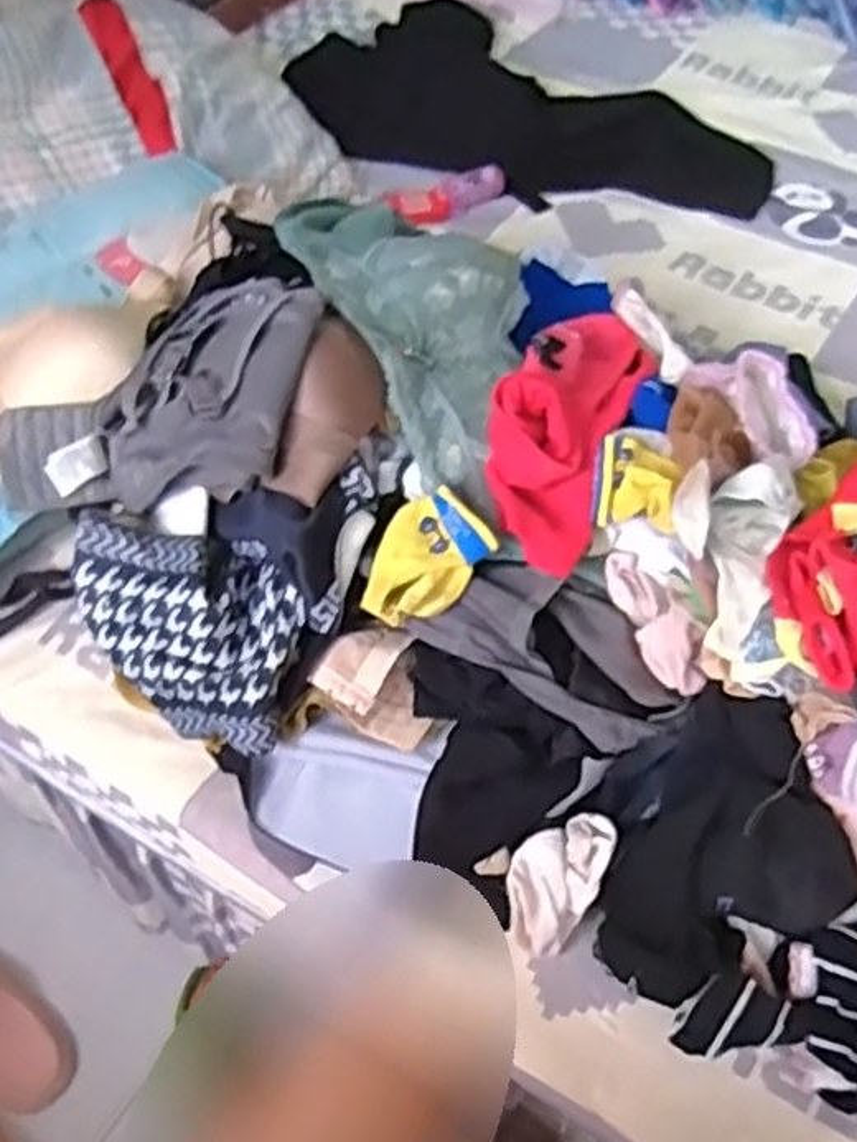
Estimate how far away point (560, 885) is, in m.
0.625
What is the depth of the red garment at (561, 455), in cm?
67.5
